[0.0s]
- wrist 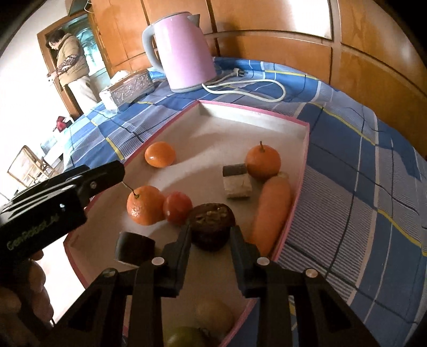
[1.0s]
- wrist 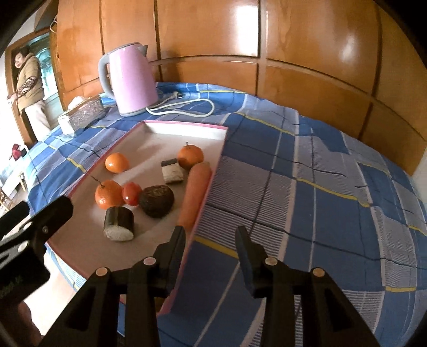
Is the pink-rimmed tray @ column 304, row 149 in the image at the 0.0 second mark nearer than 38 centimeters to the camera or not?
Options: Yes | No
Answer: Yes
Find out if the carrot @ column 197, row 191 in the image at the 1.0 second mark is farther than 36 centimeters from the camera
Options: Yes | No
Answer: No
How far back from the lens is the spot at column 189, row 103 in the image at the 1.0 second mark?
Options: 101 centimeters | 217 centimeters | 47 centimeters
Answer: 47 centimeters
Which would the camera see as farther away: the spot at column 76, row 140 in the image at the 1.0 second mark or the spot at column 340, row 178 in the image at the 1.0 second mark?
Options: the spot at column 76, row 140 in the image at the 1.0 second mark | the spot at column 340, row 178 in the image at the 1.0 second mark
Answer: the spot at column 76, row 140 in the image at the 1.0 second mark
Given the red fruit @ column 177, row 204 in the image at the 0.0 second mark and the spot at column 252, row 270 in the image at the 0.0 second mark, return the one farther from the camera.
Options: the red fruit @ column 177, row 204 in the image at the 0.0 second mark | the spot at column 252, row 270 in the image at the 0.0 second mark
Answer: the red fruit @ column 177, row 204 in the image at the 0.0 second mark
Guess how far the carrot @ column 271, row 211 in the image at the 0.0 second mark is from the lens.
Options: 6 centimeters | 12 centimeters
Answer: 12 centimeters
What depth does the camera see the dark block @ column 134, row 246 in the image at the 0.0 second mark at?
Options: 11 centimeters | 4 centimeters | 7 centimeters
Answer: 11 centimeters
